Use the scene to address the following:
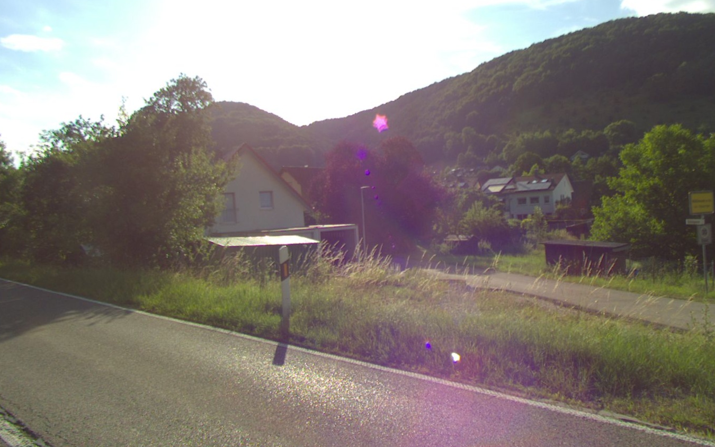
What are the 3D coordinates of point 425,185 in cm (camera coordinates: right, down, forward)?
(556, -300, 4255)

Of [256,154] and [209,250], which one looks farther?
[256,154]

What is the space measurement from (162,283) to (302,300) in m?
4.02

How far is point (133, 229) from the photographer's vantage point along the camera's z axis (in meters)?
16.3

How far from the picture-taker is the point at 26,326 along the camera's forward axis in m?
8.10

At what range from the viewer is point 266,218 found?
127ft

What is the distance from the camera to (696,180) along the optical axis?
2963 cm

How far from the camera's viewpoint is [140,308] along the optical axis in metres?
9.52

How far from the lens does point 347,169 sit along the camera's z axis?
164ft

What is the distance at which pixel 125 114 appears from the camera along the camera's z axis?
641 inches

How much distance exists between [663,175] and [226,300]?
30.5 meters

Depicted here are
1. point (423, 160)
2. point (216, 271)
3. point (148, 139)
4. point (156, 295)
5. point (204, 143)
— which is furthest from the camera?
point (423, 160)

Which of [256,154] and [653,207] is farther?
[256,154]

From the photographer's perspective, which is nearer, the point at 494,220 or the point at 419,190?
the point at 419,190

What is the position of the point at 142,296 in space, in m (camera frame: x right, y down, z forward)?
(-4.07, 1.36, 10.26)

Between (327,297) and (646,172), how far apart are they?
3178 centimetres

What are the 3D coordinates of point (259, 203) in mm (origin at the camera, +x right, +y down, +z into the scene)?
(-7064, -1418, 38552)

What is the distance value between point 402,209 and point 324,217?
11.5 m

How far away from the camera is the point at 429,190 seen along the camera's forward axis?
1713 inches

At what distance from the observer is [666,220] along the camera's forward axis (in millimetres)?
29503

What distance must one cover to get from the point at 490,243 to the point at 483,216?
285cm

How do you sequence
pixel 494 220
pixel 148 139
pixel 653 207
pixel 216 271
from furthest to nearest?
pixel 494 220
pixel 653 207
pixel 148 139
pixel 216 271

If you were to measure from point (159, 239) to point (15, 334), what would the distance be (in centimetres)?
928
